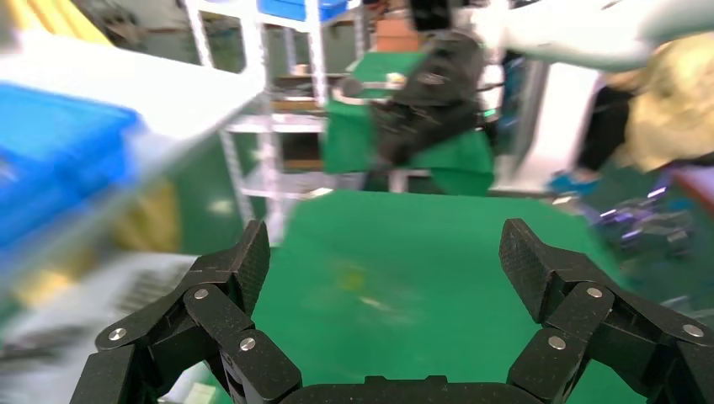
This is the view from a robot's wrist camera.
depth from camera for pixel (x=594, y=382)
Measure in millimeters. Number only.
453
